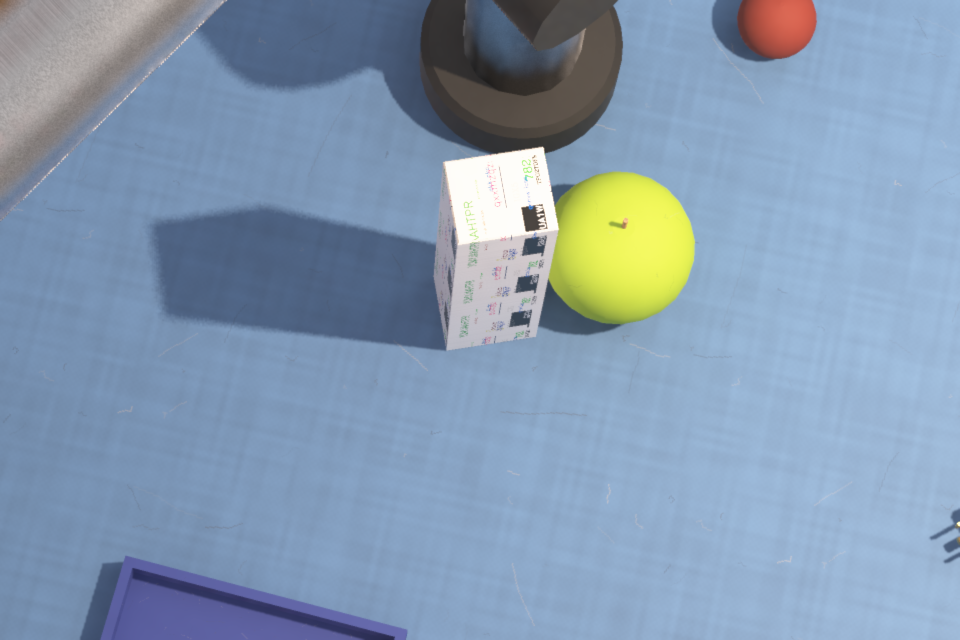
Compared with point (619,14), is the box at (493,247) closer to the camera?
yes
For this image, determine the depth of the ball at (776,26). Give it in metres.
1.47 metres
Depth of point (533,49) from the viewer? Give it in metres.
1.40 metres
Say whether point (649,187) is located less than 3 metres from the camera that shot this.
yes
How far from the camera would you say point (209,35) is? Give it in metres.
1.50 metres
Compute the depth of point (329,367) in camera coordinates. Give it in metres.
1.46 metres
how far away is the ball at (776,26) from the box at (493,247)
Give it in metres.
0.25 metres
I want to know how far point (447,179) is from the camera. Give it in metres.
1.30 metres
